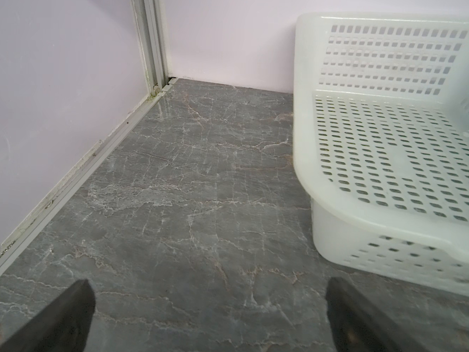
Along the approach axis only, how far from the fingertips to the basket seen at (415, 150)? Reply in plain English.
Counting only the direction the gripper points, the basket seen at (415, 150) is ahead of the jaw tips by 19.2 cm.
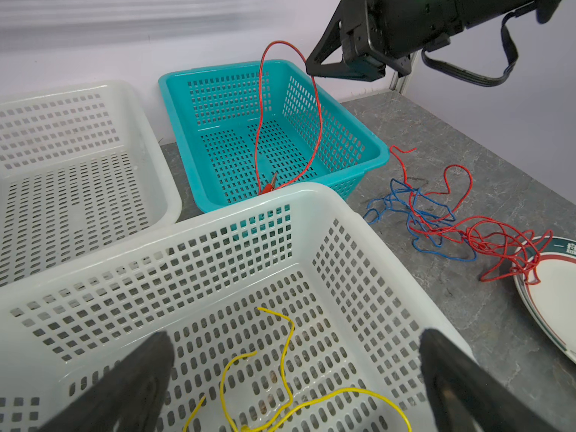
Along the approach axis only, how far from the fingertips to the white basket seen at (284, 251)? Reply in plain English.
Counting only the direction the gripper points, the white basket seen at (284, 251) is ahead of the jaw tips by 19.7 cm.
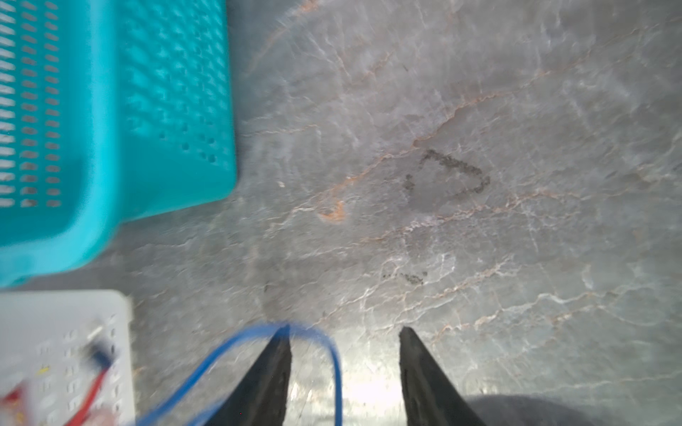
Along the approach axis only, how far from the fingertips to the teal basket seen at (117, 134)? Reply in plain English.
Counting only the direction the gripper points, the teal basket seen at (117, 134) is ahead of the jaw tips by 2.4 cm.
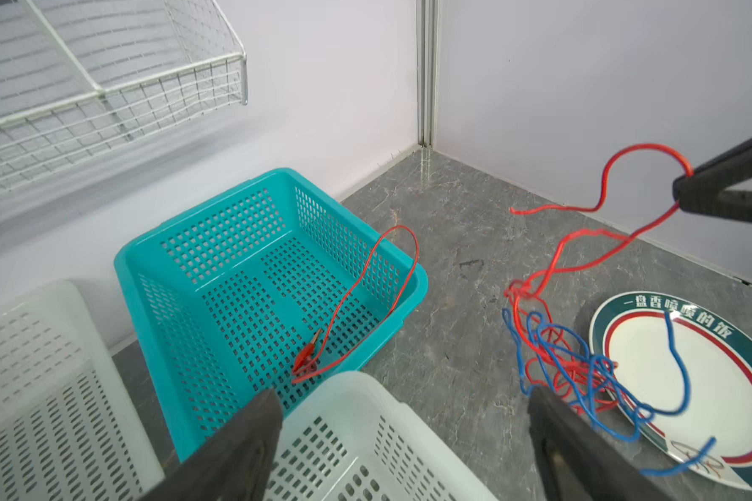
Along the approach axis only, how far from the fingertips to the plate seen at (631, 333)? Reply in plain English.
Counting only the direction the gripper points, the plate seen at (631, 333) is ahead of the jaw tips by 21.6 cm.
